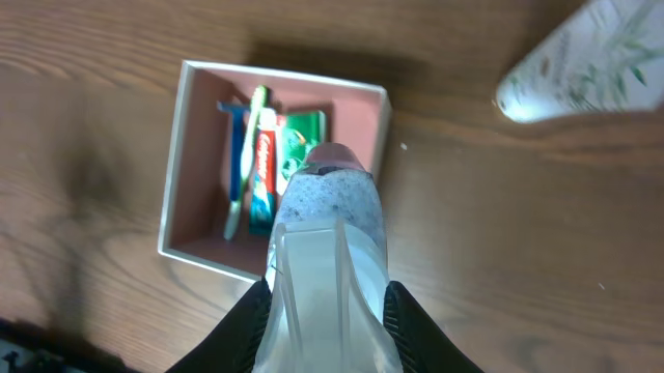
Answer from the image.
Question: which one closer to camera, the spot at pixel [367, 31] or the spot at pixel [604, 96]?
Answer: the spot at pixel [604, 96]

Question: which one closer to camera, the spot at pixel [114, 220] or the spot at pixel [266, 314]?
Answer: the spot at pixel [266, 314]

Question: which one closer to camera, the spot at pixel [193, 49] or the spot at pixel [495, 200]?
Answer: the spot at pixel [495, 200]

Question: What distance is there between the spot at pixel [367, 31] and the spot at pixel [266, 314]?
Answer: roughly 34.4 cm

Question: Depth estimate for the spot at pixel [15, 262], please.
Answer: roughly 51.2 cm

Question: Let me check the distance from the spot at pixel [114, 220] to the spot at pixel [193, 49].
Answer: roughly 25.6 cm

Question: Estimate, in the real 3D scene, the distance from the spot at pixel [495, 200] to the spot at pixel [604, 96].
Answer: roughly 19.0 cm

